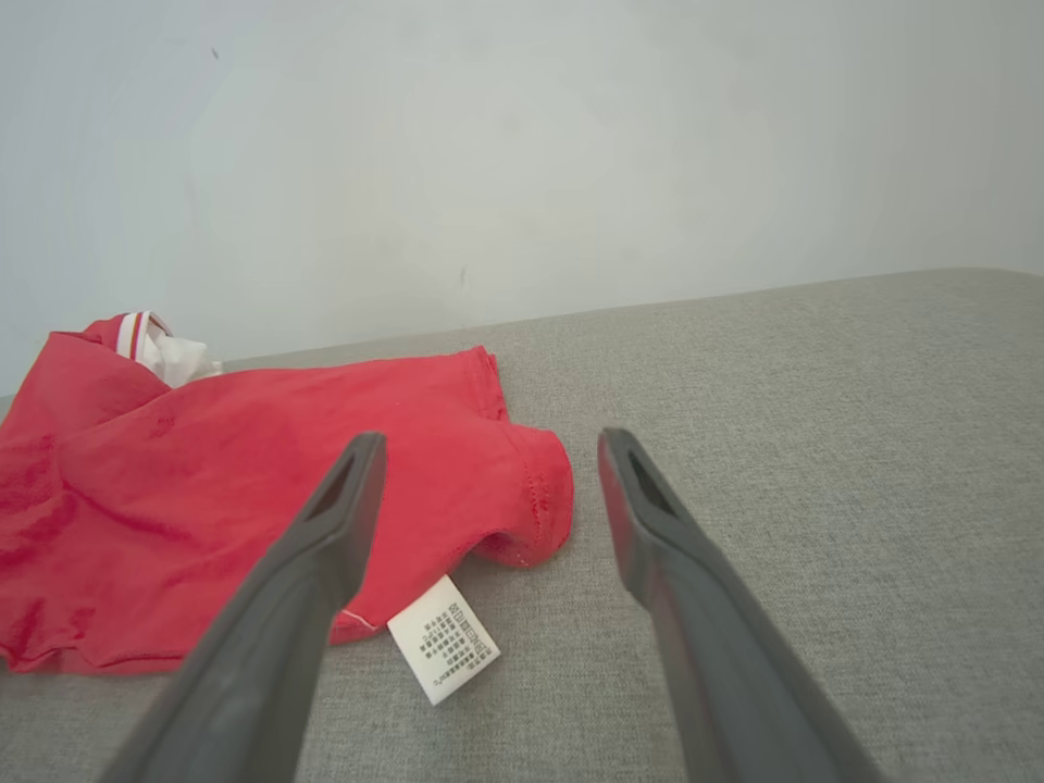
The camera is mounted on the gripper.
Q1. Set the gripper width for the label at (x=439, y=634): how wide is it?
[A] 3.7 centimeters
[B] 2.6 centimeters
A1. [B]

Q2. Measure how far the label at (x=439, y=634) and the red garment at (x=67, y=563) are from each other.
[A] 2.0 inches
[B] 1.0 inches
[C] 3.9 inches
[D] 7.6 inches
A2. [D]

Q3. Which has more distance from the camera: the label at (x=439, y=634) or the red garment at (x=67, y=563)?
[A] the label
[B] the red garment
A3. [B]

